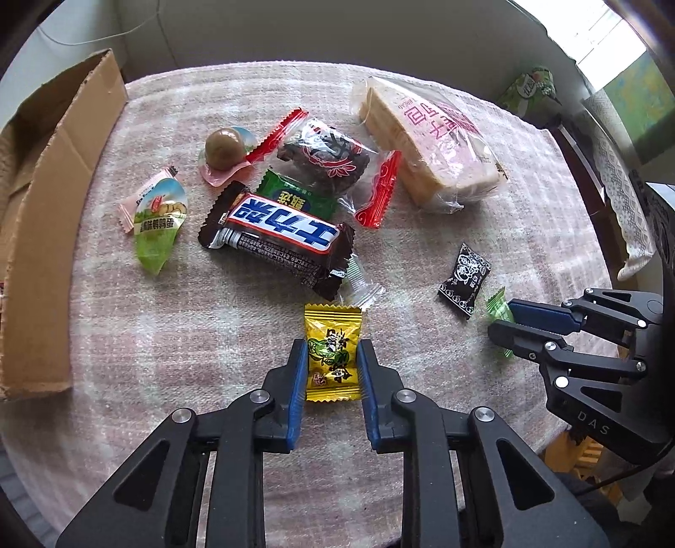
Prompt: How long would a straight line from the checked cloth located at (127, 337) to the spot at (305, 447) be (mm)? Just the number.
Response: 113

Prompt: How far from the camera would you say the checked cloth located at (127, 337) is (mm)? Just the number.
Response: 106

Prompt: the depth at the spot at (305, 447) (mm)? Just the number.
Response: 114

